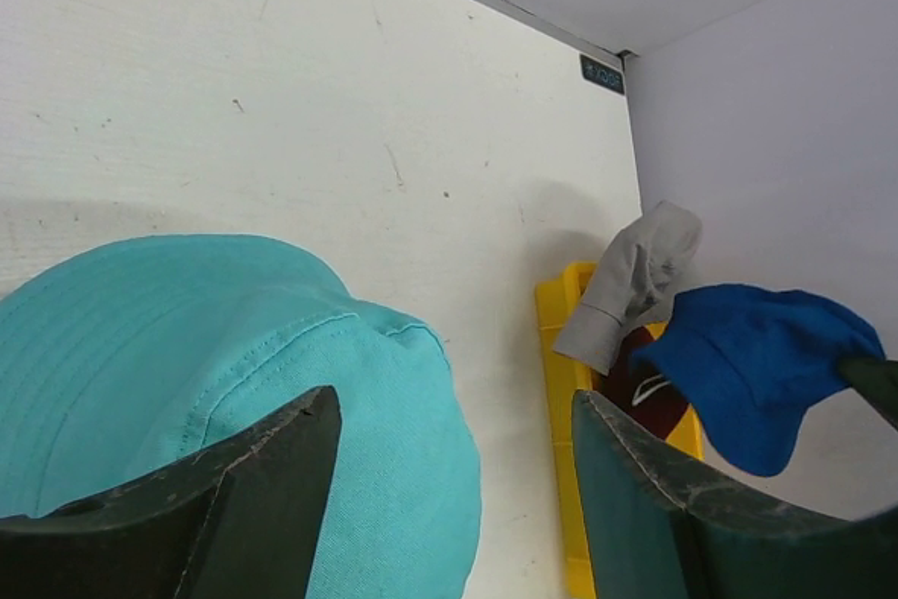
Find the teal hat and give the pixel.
(183, 345)
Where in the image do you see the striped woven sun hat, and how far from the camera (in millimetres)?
I can't see the striped woven sun hat here.
